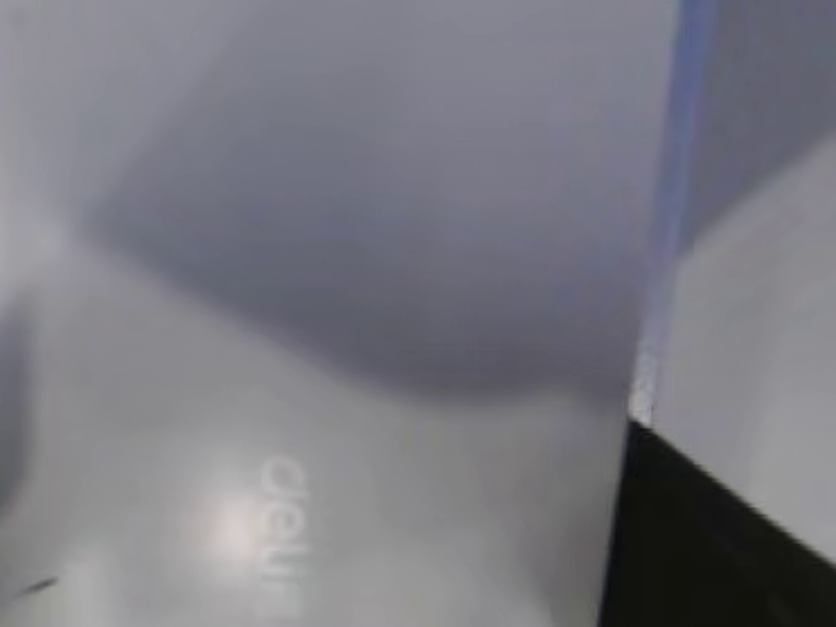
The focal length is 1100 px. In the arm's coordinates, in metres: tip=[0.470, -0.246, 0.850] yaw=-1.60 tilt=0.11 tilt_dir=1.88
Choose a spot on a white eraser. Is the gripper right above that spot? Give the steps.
White eraser: at (296, 319)
Spot straight below the gripper: (256, 488)
Error right in the image ≈ 0.005 m
Error up in the image ≈ 0.028 m
Image right, in the arm's axes = (cos(yaw), sin(yaw)) = (cos(-1.60), sin(-1.60)) = (-0.029, -1.000)
Image up, in the arm's axes = (-sin(yaw), cos(yaw)) = (1.000, -0.029)
Move = error right × image right + error up × image up = 0.005 × (-0.029, -1.000) + 0.028 × (1.000, -0.029) = (0.028, -0.006) m
Target = tip + move = (0.470, -0.246) + (0.028, -0.006) = (0.498, -0.252) m
Length of the move = √(0.028² + (-0.006)²) = 0.029 m
Lined up (within 0.02 m)? 0.029 ≥ 0.02, so no
